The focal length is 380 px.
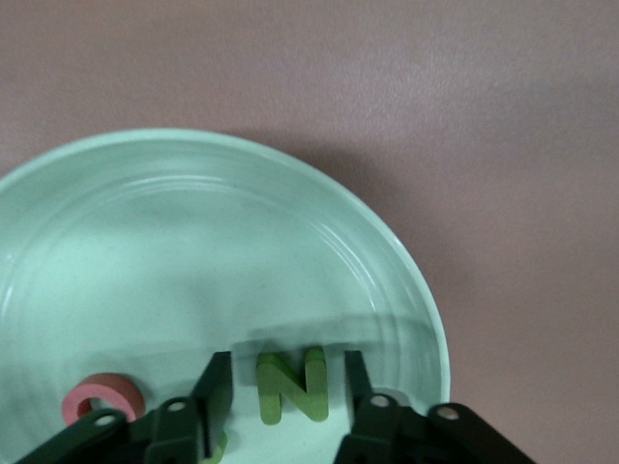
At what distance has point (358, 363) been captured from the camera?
14.2 cm

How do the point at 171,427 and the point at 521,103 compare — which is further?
the point at 521,103

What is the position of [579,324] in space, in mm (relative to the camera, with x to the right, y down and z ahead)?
(114, 39, 157)

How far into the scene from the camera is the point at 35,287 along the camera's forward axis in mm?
151

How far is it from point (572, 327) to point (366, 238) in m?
0.102

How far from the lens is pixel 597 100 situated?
137 mm

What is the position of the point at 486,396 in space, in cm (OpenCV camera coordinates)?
(7.8, 7.3, 16.6)

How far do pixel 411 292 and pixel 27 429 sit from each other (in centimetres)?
17.5

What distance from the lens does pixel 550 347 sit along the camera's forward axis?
160mm

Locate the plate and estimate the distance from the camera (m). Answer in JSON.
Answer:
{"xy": [193, 241], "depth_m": 0.147}

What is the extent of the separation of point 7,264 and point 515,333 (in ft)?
0.679

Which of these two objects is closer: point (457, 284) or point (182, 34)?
point (182, 34)

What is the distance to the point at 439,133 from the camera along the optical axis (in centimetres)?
14.0

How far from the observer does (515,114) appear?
13.8cm

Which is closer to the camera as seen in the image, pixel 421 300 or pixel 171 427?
pixel 171 427

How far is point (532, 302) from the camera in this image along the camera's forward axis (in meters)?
0.155

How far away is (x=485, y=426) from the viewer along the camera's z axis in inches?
3.96

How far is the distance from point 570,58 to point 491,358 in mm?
121
